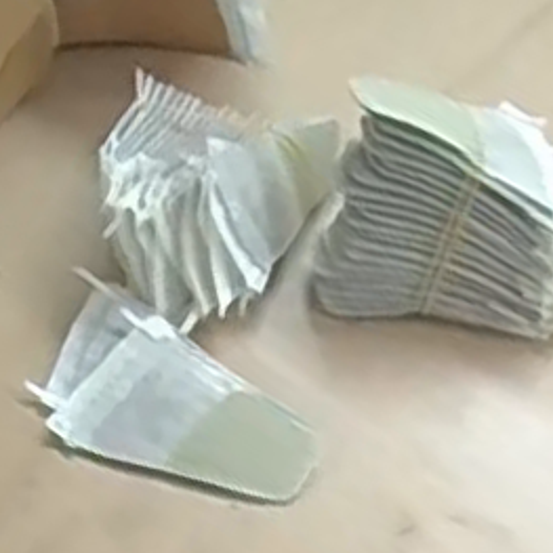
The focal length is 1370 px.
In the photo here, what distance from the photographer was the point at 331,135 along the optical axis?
0.59 metres

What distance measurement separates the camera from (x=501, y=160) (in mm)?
529

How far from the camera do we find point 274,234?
56.2 centimetres

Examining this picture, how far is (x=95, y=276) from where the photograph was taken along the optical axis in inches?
21.87

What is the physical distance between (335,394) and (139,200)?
0.352ft

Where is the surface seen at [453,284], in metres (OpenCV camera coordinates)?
(0.069, 0.003, 0.551)

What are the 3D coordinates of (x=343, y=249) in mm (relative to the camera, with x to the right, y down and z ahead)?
(26, -11, 552)

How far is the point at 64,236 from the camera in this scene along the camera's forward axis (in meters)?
0.59

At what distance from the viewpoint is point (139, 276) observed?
0.55m

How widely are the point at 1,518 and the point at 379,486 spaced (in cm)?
14.1

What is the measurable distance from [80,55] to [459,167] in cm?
22.6

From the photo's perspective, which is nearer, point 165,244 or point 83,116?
point 165,244

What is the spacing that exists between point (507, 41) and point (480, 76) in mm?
31

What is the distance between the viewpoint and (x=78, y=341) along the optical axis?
0.55 m

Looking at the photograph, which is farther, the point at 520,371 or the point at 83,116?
the point at 83,116

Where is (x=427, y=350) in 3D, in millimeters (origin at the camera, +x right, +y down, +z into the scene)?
(60, 30, 562)

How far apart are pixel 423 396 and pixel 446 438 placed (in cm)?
2.2

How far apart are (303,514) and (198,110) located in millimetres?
187

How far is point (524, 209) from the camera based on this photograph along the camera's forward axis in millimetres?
534

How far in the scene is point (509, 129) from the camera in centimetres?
54.4
